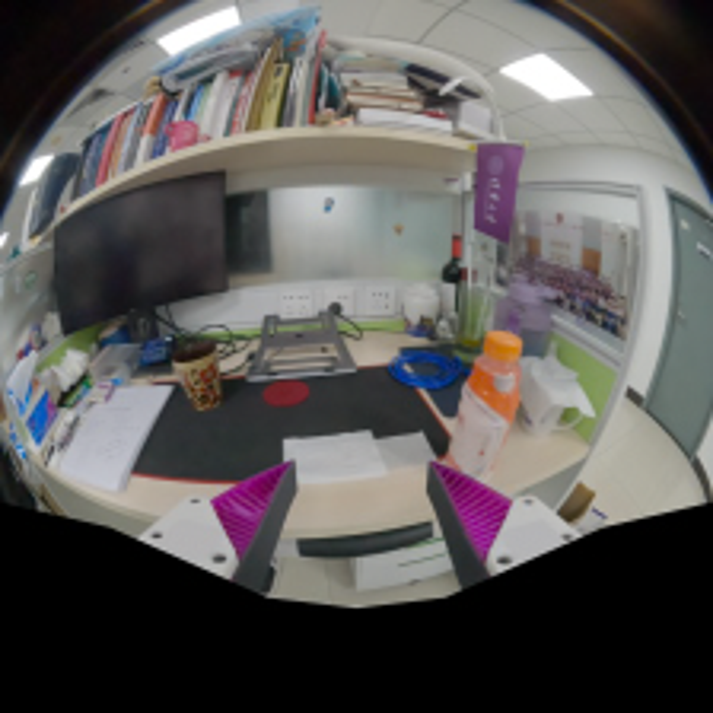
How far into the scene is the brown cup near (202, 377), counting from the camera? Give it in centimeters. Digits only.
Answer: 40.9
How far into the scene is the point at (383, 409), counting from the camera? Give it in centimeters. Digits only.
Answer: 46.3
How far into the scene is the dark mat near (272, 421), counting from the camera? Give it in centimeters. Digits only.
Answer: 42.7
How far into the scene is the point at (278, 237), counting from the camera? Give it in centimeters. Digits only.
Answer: 66.8
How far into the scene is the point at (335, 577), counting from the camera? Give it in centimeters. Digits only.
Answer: 85.5
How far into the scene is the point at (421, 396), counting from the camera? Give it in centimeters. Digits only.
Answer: 49.8
